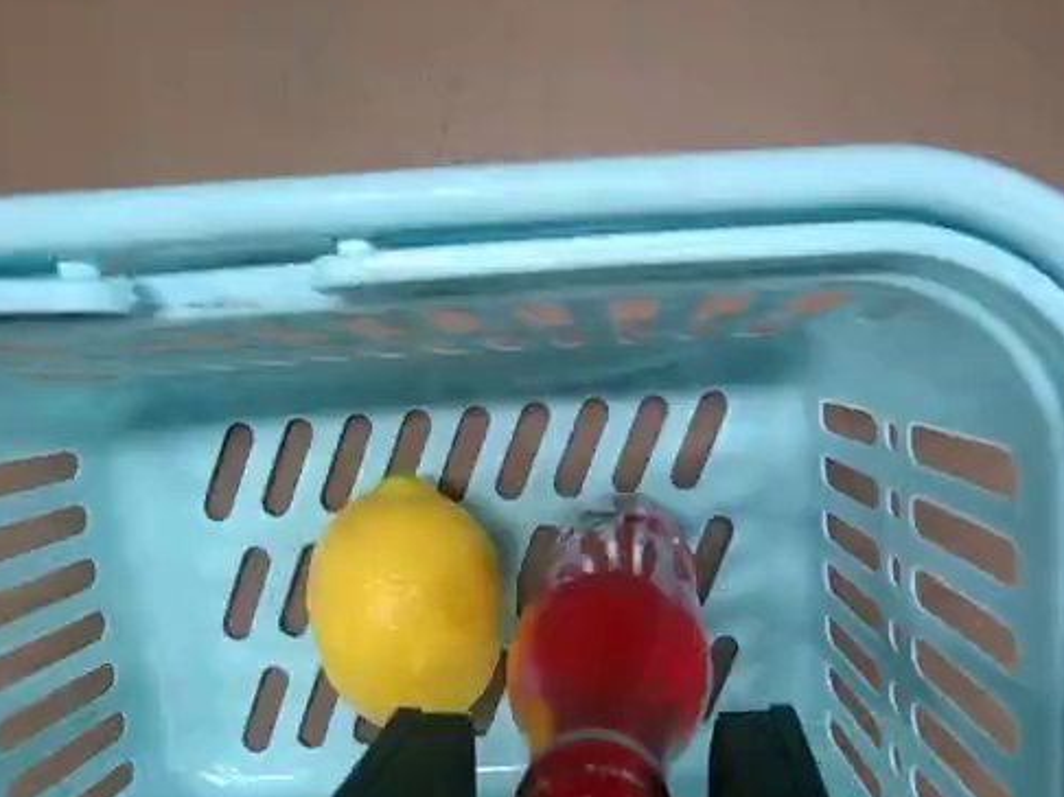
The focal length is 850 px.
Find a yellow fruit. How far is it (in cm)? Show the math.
Position in the image: (403, 576)
Edges: (308, 613), (499, 583)
Size in pixels = √((499 − 308)² + (613 − 583)²) = 193 px
Actual size ≈ 6.1 cm
Distance from the camera = focal length × actual size / size in pixels = 850 × 6.1 / 193 = 26.9 cm
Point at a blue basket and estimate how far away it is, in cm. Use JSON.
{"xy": [914, 399], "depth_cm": 21.2}
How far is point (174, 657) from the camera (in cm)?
32.3
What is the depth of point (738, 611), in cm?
32.6
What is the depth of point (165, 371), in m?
0.28
